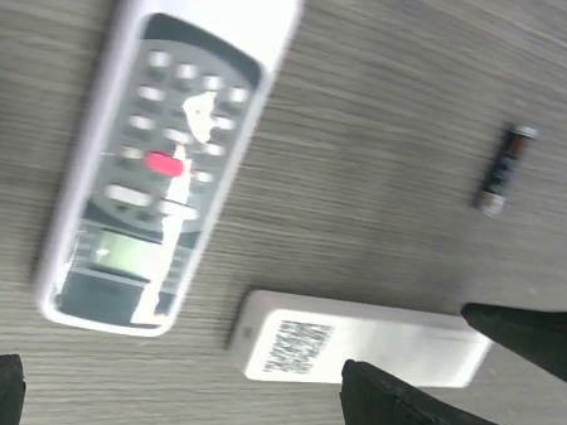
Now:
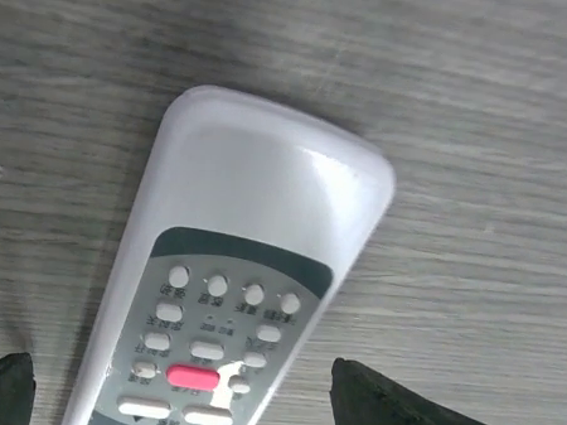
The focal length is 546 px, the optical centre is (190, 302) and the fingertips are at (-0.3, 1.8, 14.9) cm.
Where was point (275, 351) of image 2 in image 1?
[227, 142]
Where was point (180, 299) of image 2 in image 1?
[159, 83]
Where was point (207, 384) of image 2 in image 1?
[177, 172]
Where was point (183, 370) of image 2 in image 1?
[159, 157]
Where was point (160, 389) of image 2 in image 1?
[141, 176]
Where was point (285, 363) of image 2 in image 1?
[233, 158]
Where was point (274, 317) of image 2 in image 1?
[226, 108]
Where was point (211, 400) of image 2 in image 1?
[179, 192]
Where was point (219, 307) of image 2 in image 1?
[188, 93]
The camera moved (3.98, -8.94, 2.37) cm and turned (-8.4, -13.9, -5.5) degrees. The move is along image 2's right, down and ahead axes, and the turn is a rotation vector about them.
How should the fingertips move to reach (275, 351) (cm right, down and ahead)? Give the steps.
In image 1: (227, 142)
Lens distortion: small
Corrected for the turn = (227, 142) rotated by (8.4, 13.9, 5.5) degrees = (393, 51)
Parallax in y = 51 − 351 = -300 px
Pixels from centre = 51 − 302 = -251 px
Depth = (focal length × move down − pixels from centre × move ahead) / parallax = (546 × (-8.94) − (-251) × 2.37) / (-300) = (-4881.24 − (-594.87)) / (-300) = -4286.37 / (-300) = 14.3 cm
Right of the camera = (x − centre x) × depth / focal length = (275 − 190) × 14.3 / 546 = 2.2 cm
Down from the camera = (y − centre y) × depth / focal length = (351 − 302) × 14.3 / 546 = 1.3 cm
Offset = (right, down, depth) − fingertips = (2.2, 1.3, 14.3) − (-0.3, 1.8, 14.9) = (2.5, -0.5, -0.6) cm
Between the fingers? maybe
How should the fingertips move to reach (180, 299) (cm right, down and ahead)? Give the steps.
In image 1: (159, 83)
Lens distortion: small
Corrected for the turn = (159, 83) rotated by (8.4, 13.9, 5.5) degrees = (323, -18)
Parallax in y = -18 − 299 = -317 px
Pixels from centre = -18 − 302 = -320 px
Depth = (focal length × move down − pixels from centre × move ahead) / parallax = (546 × (-8.94) − (-320) × 2.37) / (-317) = (-4881.24 − (-758.4)) / (-317) = -4122.84 / (-317) = 13.0 cm
Right of the camera = (x − centre x) × depth / focal length = (180 − 190) × 13.0 / 546 = -0.2 cm
Down from the camera = (y − centre y) × depth / focal length = (299 − 302) × 13.0 / 546 = -0.1 cm
Offset = (right, down, depth) − fingertips = (-0.2, -0.1, 13.0) − (-0.3, 1.8, 14.9) = (0.1, -1.9, -1.9) cm
Between the fingers? no
